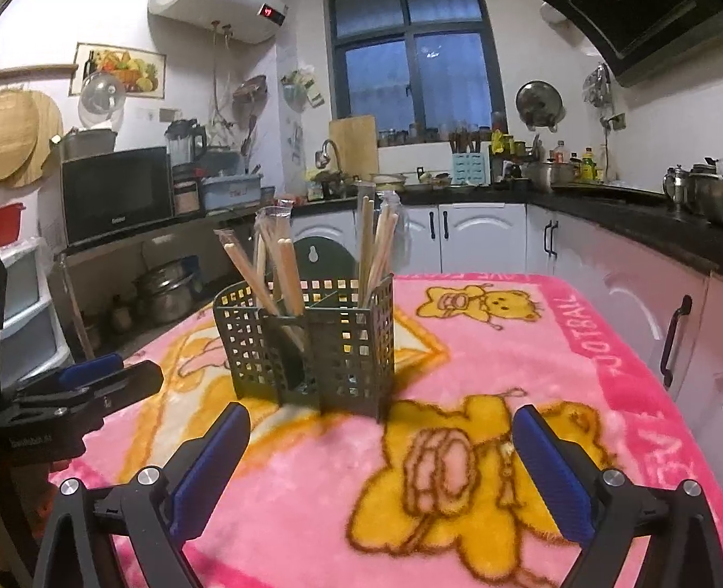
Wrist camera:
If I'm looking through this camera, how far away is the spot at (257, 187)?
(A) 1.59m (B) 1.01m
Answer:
A
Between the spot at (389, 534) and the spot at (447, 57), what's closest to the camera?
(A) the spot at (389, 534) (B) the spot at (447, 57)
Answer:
A
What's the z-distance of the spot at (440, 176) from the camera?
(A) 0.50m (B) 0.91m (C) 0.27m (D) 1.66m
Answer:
D
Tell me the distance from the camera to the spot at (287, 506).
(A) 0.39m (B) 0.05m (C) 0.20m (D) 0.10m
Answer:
C
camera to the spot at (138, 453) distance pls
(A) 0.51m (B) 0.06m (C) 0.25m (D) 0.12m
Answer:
C
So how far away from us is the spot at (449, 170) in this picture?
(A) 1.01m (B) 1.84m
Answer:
B
